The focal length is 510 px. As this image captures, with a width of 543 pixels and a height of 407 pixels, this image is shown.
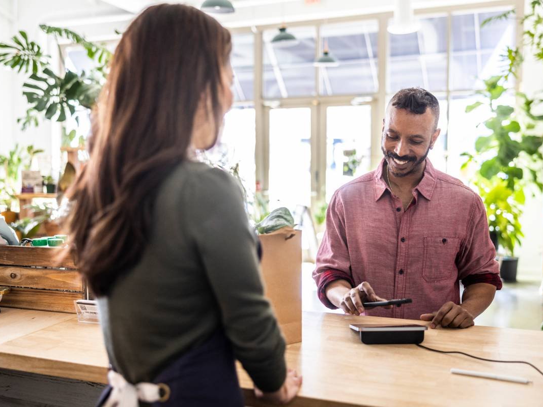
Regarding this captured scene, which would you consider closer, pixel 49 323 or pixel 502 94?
pixel 49 323

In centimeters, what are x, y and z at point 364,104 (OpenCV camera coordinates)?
(141, -149, 769)

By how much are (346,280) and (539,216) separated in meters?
5.75

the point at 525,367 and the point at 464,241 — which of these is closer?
the point at 525,367

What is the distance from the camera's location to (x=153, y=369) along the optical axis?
889 mm

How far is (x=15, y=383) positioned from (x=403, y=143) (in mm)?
1592

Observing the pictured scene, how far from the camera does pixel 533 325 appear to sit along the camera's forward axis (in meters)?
4.41

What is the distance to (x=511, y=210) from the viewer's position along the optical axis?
5.96m

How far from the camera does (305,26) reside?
7.89 metres

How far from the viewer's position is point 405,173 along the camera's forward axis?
1.95m

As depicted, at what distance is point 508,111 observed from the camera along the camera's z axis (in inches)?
229

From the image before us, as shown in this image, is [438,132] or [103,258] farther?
[438,132]

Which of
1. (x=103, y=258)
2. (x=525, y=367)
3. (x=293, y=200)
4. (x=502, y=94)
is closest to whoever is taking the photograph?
(x=103, y=258)

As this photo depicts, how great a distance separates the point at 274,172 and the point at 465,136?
295 centimetres

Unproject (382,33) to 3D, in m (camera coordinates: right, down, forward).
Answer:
(1.64, -2.50, 7.51)

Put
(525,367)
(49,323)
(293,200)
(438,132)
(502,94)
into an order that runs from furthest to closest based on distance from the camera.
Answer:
(293,200), (502,94), (438,132), (49,323), (525,367)

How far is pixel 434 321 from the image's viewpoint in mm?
1538

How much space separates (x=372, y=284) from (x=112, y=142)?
1.31m

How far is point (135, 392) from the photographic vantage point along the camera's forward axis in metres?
0.90

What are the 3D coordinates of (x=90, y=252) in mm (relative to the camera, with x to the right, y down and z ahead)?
(-311, 83, 878)

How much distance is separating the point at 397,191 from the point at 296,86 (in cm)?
652

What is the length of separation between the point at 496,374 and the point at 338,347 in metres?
0.39

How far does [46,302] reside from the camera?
5.82ft
